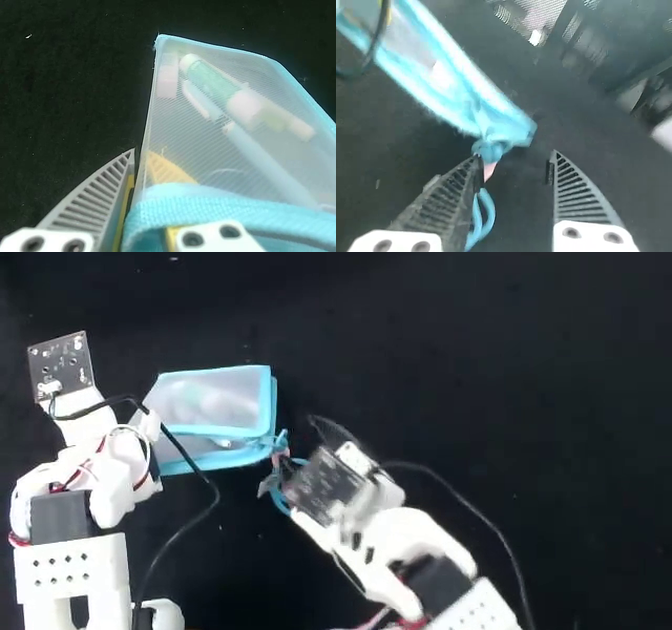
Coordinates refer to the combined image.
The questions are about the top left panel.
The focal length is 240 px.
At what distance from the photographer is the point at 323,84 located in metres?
0.284

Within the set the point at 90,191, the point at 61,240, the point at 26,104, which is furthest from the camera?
the point at 26,104

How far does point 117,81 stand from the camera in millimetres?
263

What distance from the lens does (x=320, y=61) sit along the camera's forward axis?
28.9 centimetres

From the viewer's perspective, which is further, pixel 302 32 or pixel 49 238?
pixel 302 32

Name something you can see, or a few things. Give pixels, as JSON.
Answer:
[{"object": "mesh pouch", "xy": [220, 136]}, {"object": "stationery", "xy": [231, 100]}]

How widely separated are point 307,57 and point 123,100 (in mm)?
226

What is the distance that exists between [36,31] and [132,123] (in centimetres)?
14.7

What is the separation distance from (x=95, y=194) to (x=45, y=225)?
23mm

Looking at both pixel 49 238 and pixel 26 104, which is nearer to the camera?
pixel 49 238

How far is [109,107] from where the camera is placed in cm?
25.7

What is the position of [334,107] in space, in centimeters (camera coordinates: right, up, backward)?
(20.1, 1.8, -27.8)

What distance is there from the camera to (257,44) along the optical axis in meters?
0.286

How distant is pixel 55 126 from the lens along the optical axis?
248 mm

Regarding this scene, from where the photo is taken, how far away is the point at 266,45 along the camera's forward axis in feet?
0.939

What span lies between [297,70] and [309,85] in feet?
0.073

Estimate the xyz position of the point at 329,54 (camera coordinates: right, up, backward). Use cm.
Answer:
(20.4, 8.3, -29.1)

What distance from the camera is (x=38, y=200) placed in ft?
0.767
